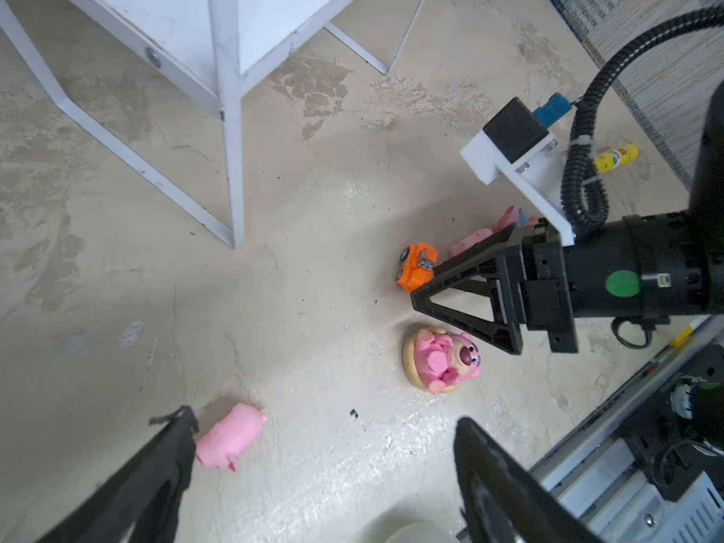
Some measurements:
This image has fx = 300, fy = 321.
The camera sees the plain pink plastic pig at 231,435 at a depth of 0.201 meters.
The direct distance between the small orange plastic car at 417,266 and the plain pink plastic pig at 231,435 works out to 0.202 meters.
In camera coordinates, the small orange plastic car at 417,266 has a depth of 0.297 meters.
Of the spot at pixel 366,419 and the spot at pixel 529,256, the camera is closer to the spot at pixel 529,256.
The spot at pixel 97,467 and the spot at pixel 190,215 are 0.187 meters apart.
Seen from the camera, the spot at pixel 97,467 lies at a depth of 0.191 meters.
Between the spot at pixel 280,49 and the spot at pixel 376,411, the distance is 0.253 meters.
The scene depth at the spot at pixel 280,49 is 0.137 meters.
